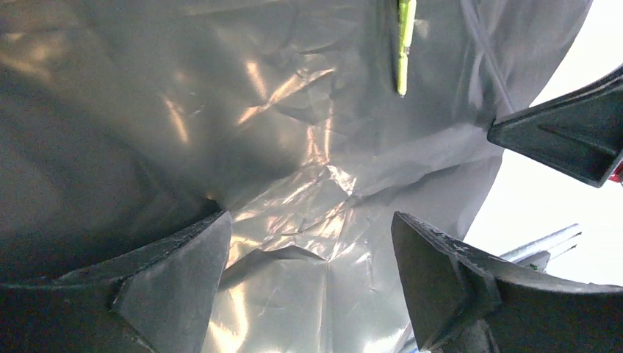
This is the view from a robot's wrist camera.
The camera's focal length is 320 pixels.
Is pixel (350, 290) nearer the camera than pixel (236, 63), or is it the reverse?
Pixel (236, 63).
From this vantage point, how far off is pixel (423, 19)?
0.191 meters.
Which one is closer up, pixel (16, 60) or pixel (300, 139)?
Pixel (16, 60).
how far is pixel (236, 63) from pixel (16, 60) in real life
0.070 meters.
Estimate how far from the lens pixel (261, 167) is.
0.155 meters.
